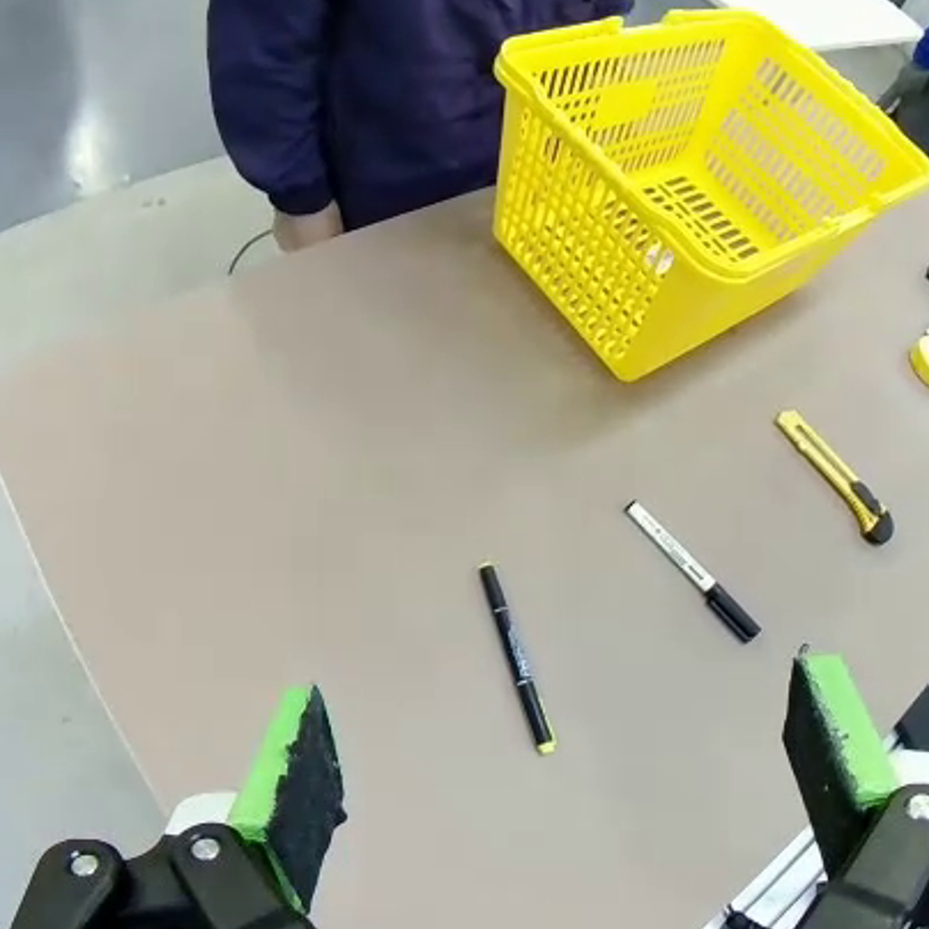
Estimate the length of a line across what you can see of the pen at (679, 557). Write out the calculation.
Physical span ≈ 13.7 cm
Opposite edges: (629, 503), (752, 637)
Span in pixels = √((752 − 629)² + (637 − 503)²) = 182 px
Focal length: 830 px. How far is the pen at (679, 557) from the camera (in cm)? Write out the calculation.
Depth = focal length × physical span ÷ span in pixels = 830 × 13.7 ÷ 182 = 62.5 cm
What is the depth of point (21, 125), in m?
1.820
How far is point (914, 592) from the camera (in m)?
0.656
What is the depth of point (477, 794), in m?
0.487
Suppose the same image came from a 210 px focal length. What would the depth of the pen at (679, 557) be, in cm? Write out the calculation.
Depth = focal length × physical span ÷ span in pixels = 210 × 13.7 ÷ 182 = 15.8 cm
